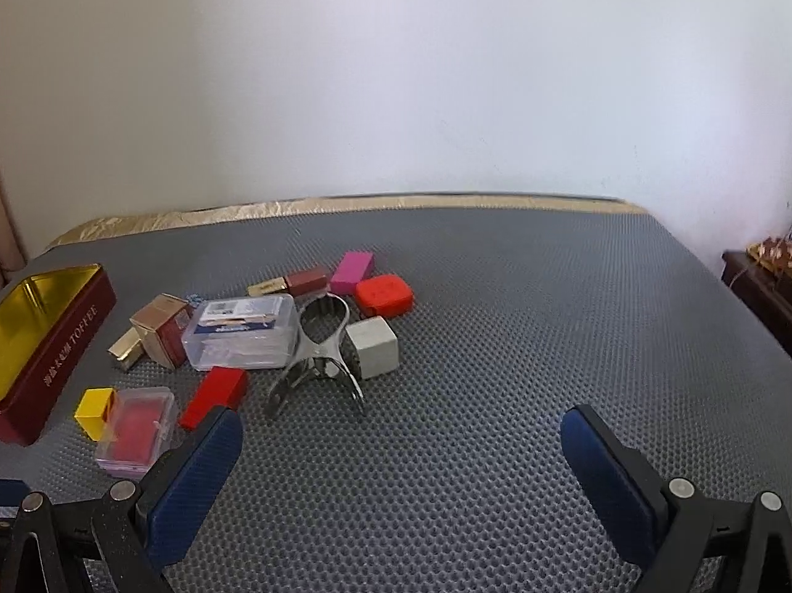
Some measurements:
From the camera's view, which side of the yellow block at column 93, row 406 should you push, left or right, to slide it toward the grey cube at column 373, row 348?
left
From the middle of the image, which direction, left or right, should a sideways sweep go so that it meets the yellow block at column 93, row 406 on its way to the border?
left
